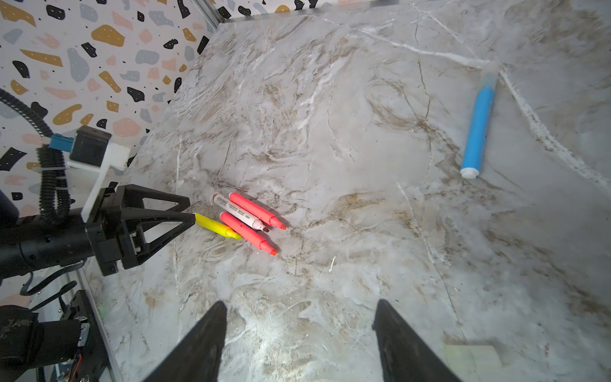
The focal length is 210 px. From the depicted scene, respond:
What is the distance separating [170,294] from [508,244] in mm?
443

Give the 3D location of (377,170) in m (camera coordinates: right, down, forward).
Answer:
(0.096, -0.021, 0.270)

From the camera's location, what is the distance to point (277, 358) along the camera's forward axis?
243 millimetres

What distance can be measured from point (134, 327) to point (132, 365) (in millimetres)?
50

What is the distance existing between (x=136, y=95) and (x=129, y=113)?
0.051 m

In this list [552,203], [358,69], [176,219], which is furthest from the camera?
[358,69]

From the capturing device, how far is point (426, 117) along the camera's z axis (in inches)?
10.49

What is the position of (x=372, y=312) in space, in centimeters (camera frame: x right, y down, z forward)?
(7.3, 11.8, 21.9)

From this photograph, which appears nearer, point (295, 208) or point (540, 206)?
point (540, 206)

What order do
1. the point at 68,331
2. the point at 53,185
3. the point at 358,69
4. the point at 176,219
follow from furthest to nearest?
1. the point at 68,331
2. the point at 358,69
3. the point at 176,219
4. the point at 53,185

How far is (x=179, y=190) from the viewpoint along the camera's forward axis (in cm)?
44.1

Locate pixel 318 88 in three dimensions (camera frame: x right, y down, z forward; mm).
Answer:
(30, -160, 366)

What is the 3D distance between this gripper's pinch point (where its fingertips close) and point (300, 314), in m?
0.177

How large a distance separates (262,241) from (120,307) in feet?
1.072

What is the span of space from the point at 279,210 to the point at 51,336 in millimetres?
433

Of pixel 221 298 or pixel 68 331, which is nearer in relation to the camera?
pixel 221 298

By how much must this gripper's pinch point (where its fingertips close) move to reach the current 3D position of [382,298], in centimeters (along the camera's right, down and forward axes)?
(8.5, 5.4, 12.5)

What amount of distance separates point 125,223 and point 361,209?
0.907ft

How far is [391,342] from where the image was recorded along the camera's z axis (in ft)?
0.254

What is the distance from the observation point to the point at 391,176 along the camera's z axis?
25.9 cm

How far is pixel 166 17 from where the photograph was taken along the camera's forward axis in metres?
0.599

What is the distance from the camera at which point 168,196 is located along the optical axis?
1.012 ft

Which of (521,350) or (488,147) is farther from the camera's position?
(488,147)

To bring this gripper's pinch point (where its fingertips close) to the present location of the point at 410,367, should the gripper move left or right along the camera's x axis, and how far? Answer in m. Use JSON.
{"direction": "right", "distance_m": 0.034}

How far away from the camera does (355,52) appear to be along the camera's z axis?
1.178 feet

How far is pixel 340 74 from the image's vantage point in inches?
14.00

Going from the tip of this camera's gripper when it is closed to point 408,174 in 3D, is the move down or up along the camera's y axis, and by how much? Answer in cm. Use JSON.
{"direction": "up", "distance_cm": 6.6}
